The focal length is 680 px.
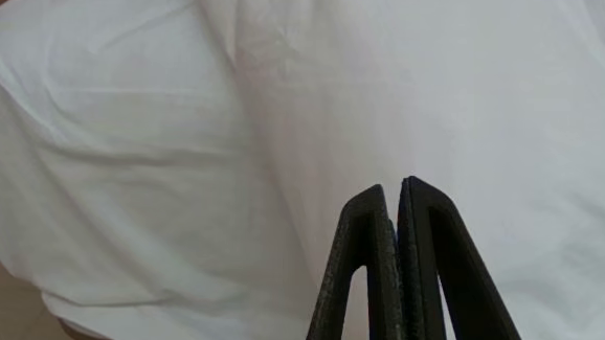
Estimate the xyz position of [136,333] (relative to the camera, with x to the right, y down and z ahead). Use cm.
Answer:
(-14.7, 14.7, 60.8)

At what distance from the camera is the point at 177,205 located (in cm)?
54.2

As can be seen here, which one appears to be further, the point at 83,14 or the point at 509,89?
the point at 83,14

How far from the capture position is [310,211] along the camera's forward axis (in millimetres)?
400

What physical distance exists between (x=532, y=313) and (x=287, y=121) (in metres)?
0.185

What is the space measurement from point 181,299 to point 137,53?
8.42 inches

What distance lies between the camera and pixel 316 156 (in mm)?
400

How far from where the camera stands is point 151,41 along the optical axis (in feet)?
1.735

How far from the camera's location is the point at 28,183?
0.587 metres

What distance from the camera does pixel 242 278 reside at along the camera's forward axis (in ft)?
1.783

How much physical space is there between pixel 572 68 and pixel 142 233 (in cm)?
36.3

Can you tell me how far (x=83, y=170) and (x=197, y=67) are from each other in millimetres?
134

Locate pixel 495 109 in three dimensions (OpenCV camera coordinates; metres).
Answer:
(0.113, -0.035, 0.391)

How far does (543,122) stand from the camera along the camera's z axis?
0.393 metres

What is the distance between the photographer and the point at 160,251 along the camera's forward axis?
1.922 ft

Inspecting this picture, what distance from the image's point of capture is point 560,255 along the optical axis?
35.4cm

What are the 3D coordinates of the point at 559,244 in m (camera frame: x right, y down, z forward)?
(0.139, 0.040, 0.356)

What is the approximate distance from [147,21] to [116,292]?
0.791ft

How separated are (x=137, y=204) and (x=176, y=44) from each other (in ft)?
0.445
